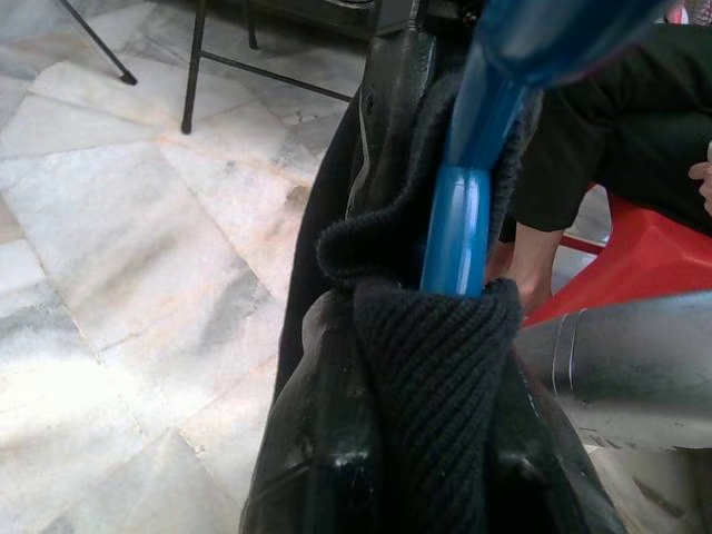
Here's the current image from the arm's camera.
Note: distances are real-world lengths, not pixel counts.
Kindly provide the distance between pixel (107, 52) and pixel (238, 141). Say it as you would aloud.
=> Thirty-six centimetres
Which has the larger distance to the camera, pixel (114, 517) or pixel (107, 52)?
=> Pixel (107, 52)
Which one is more in the foreground, pixel (115, 198) or pixel (238, 141)?
=> Pixel (115, 198)
Is pixel (208, 161) less than 40 centimetres out from the lens? Reply YES or NO.
=> NO
Let me know the depth of pixel (391, 306). Say it as you would aloud.
=> Six centimetres
